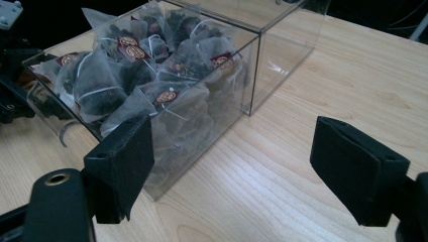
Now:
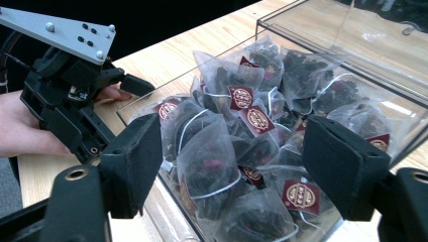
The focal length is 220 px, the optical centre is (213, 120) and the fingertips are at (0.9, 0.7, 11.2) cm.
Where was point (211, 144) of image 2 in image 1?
[91, 66]
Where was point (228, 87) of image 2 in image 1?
[116, 36]
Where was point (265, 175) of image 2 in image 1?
[143, 90]
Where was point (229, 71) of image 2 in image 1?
[120, 27]
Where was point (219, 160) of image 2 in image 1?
[100, 77]
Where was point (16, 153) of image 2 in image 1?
out of view
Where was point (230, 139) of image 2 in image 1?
[108, 63]
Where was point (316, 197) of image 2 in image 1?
[176, 95]
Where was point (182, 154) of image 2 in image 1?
[76, 82]
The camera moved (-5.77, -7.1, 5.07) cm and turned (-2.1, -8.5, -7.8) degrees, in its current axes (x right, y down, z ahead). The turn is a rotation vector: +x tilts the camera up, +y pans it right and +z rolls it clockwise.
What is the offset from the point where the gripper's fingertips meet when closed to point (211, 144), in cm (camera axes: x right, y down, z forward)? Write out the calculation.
In image 1: (91, 66)
Lens distortion: small
Without the rotation = (91, 66) rotated by (2.1, 8.5, 7.8) degrees = (138, 48)
Disparity in y = 48 - 144 = -96 px
Pixels from centre = 48 - 120 = -72 px
Depth = (focal length × move down - pixels from centre × move ahead) / disparity = (220 × (-7.1) - (-72) × 5.07) / (-96) = (-1562 - (-365.04)) / (-96) = -1196.96 / (-96) = 12.5 cm
Right of the camera = (x - centre x) × depth / focal length = (211 - 213) × 12.5 / 220 = -0.1 cm
Down from the camera = (y - centre y) × depth / focal length = (144 - 120) × 12.5 / 220 = 1.4 cm
Offset = (right, down, depth) - fingertips = (-0.1, 1.4, 12.5) - (0.9, 0.7, 11.2) = (-1.0, 0.7, 1.3) cm
Between the fingers? maybe
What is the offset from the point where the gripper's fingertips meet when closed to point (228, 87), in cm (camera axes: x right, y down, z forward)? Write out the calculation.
In image 1: (116, 36)
Lens distortion: small
Without the rotation = (116, 36) rotated by (2.1, 8.5, 7.8) degrees = (164, 21)
Disparity in y = 21 - 87 = -66 px
Pixels from centre = 21 - 120 = -99 px
Depth = (focal length × move down - pixels from centre × move ahead) / disparity = (220 × (-7.1) - (-99) × 5.07) / (-66) = (-1562 - (-501.93)) / (-66) = -1060.07 / (-66) = 16.1 cm
Right of the camera = (x - centre x) × depth / focal length = (228 - 213) × 16.1 / 220 = 1.1 cm
Down from the camera = (y - centre y) × depth / focal length = (87 - 120) × 16.1 / 220 = -2.4 cm
Offset = (right, down, depth) - fingertips = (1.1, -2.4, 16.1) - (0.9, 0.7, 11.2) = (0.2, -3.1, 4.9) cm
Between the fingers? no
